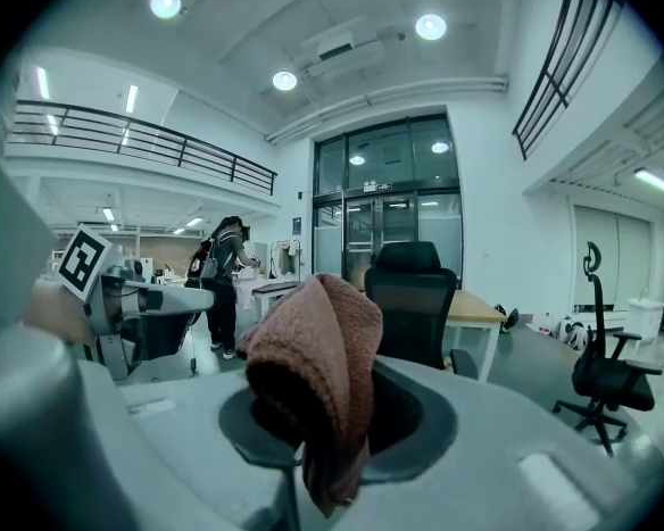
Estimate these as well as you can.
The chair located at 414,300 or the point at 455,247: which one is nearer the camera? The chair located at 414,300
